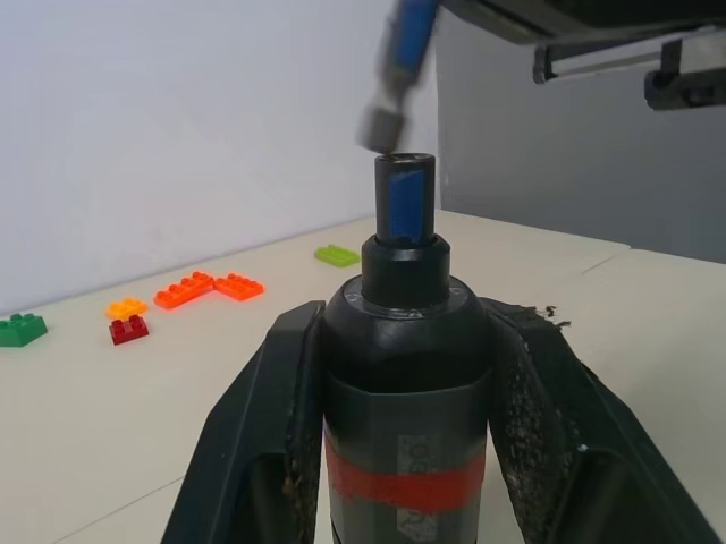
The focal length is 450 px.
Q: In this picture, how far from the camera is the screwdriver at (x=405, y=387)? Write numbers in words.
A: Eight centimetres.
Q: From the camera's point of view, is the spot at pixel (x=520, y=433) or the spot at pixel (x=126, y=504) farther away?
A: The spot at pixel (x=126, y=504).
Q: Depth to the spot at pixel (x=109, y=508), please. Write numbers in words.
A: Twenty-four centimetres.
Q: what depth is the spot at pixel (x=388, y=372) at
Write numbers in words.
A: Eight centimetres.
